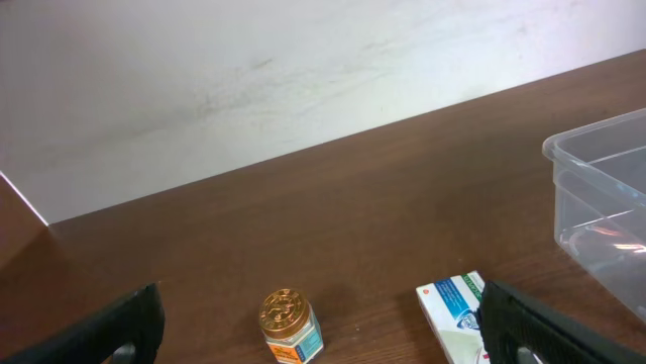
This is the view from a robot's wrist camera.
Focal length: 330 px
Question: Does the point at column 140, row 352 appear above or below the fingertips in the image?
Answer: below

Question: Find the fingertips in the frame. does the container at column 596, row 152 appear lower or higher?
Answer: higher

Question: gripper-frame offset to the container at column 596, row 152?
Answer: right 8.9 inches, down 0.9 inches, forward 7.2 inches

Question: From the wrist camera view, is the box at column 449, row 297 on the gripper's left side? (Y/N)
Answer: N

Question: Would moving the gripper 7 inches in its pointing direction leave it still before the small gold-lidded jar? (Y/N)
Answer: N

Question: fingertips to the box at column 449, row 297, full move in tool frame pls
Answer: right 3.8 inches, down 4.5 inches, forward 4.4 inches

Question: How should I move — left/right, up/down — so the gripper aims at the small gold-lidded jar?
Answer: left 0.9 inches, down 4.9 inches

